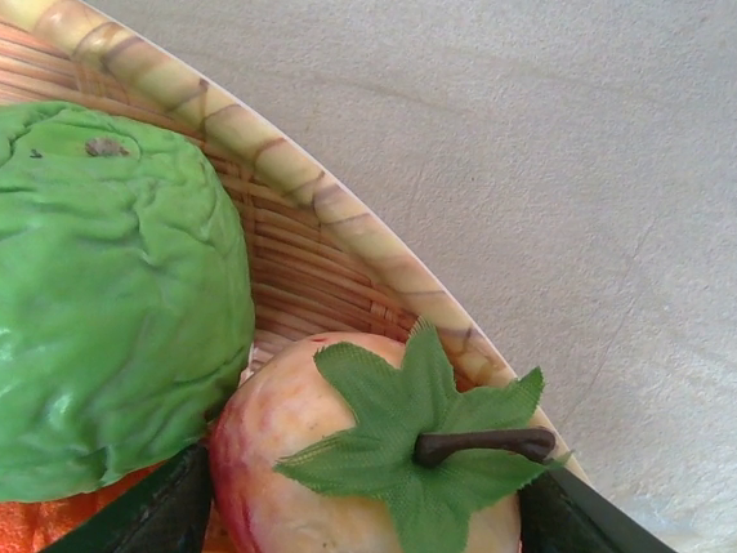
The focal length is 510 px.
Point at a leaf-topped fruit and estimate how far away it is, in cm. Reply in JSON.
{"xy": [362, 504], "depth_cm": 7.3}
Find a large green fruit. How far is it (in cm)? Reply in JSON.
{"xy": [102, 306], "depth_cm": 7.2}
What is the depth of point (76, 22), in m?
0.096
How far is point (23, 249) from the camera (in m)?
0.069
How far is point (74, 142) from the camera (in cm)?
8.2
